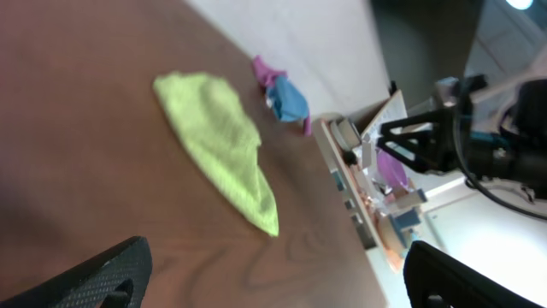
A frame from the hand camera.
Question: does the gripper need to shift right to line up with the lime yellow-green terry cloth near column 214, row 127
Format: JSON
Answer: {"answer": false}

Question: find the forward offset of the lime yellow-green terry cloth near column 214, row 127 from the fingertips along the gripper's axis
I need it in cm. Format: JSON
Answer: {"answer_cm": 32.8}

